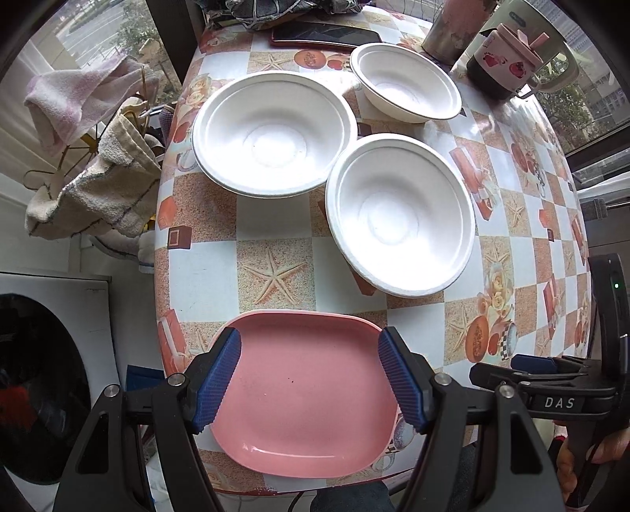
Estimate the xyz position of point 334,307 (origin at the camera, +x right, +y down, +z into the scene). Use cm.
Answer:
(1.8, 3.1, 18.5)

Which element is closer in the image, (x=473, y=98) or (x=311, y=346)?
(x=311, y=346)

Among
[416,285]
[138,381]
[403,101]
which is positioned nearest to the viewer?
[416,285]

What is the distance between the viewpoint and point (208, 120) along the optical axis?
0.505ft

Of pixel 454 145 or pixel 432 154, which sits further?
pixel 454 145

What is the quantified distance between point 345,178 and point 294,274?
0.081 metres

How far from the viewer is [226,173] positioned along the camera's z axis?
0.503 ft

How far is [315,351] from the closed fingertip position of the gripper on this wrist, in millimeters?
54

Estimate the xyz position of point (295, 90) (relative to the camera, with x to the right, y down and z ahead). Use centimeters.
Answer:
(-1.4, -15.4, 17.2)

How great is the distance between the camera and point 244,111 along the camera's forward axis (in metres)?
0.175

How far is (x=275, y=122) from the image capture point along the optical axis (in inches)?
7.49

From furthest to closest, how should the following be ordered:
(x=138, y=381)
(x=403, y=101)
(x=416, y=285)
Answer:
(x=138, y=381)
(x=403, y=101)
(x=416, y=285)

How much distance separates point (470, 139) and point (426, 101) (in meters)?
0.069

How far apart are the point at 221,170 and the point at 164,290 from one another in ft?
0.350

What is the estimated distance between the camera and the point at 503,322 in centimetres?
20.1

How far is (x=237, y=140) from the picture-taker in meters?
0.183

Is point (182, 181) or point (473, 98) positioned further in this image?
point (473, 98)

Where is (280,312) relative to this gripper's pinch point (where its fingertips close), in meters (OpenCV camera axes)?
(-0.020, -0.005, 0.027)

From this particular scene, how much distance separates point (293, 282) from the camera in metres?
0.184

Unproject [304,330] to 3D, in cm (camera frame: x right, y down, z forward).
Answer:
(-0.5, 4.6, 17.5)

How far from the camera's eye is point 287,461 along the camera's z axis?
15.9 centimetres

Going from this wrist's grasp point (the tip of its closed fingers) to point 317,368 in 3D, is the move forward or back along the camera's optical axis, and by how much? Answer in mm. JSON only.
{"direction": "forward", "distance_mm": 45}

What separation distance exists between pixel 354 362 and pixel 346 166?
0.146 meters

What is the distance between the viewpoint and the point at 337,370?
0.579 ft

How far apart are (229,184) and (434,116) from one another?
0.624 feet

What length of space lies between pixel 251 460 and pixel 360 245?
0.201 metres

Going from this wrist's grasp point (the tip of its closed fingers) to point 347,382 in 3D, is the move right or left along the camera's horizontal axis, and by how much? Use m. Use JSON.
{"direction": "right", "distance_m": 0.028}
